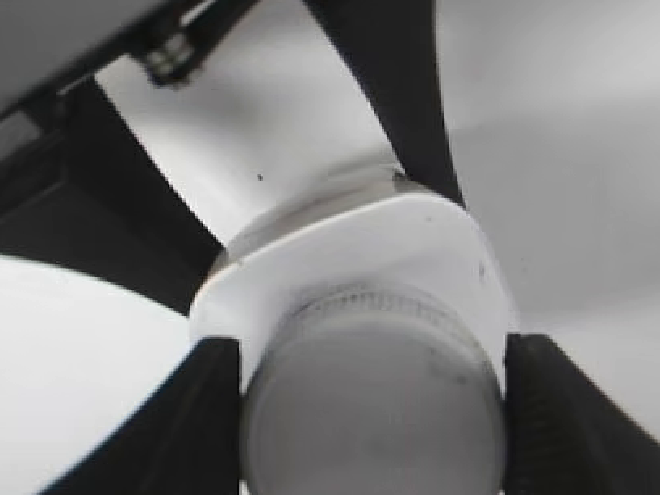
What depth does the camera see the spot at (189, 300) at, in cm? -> 16.2cm
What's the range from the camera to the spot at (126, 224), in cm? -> 14.4cm
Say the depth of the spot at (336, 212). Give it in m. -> 0.148m
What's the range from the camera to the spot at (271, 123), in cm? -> 24.2cm
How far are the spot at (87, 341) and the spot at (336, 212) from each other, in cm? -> 13.5cm
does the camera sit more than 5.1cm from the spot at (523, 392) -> yes
